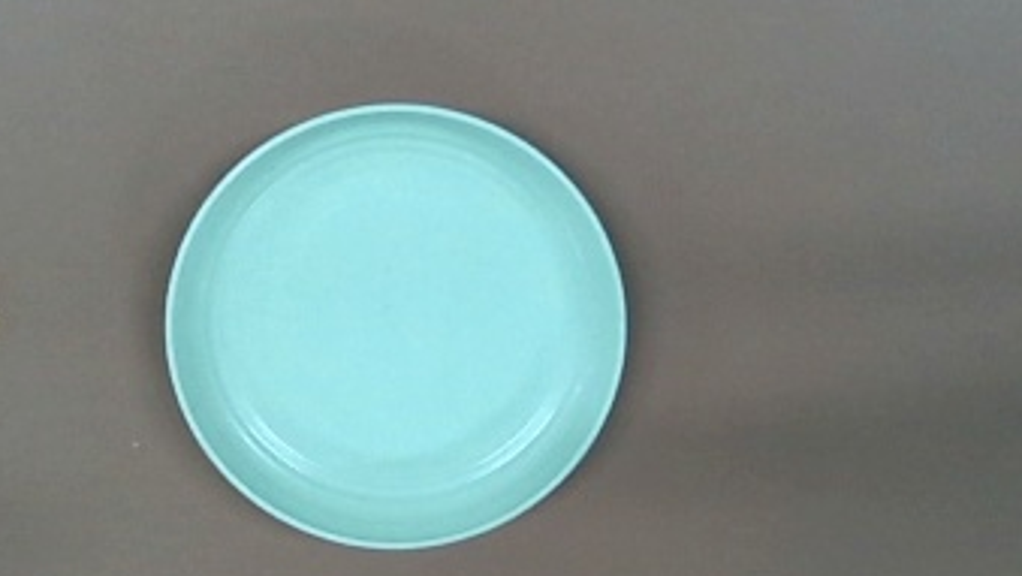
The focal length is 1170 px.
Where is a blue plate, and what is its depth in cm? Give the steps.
Pixel: (396, 306)
Edges: (167, 327), (625, 327)
Apparent size = 625 - 167 = 458 px
Actual size: about 19.8 cm
Distance from the camera = focal length * actual size / apparent size = 1170 * 19.8 / 458 = 50.6 cm
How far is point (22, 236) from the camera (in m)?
0.515
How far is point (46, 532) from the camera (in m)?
0.549
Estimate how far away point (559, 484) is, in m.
0.520
